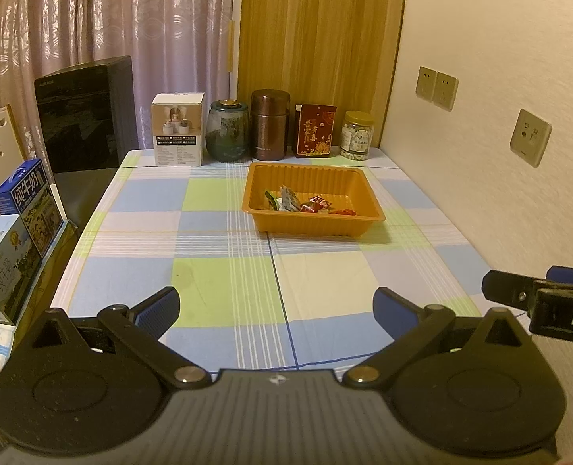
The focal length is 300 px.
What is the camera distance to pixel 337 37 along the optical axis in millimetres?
730

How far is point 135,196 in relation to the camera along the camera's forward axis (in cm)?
62.9

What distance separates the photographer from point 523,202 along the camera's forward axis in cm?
44.5

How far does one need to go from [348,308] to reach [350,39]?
2.493 ft

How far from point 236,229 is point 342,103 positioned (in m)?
0.569

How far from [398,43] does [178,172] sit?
0.788 m

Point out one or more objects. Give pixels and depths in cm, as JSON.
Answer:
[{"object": "orange tray", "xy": [313, 226], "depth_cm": 56.2}, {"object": "bench", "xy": [221, 252], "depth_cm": 52.5}]

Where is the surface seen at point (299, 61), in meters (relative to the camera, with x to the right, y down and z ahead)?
(0.041, -0.496, 0.761)

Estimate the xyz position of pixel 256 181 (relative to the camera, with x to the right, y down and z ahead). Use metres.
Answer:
(-0.068, -0.115, 0.659)

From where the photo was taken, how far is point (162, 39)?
126.7cm

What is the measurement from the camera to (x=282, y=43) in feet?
2.355

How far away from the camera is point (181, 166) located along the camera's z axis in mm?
762

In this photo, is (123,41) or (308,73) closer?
(308,73)

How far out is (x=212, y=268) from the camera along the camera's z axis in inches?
19.33

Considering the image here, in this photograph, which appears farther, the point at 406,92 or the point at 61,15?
the point at 61,15

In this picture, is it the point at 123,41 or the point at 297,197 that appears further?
the point at 123,41

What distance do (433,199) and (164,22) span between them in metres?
1.555

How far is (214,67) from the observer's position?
1406 mm
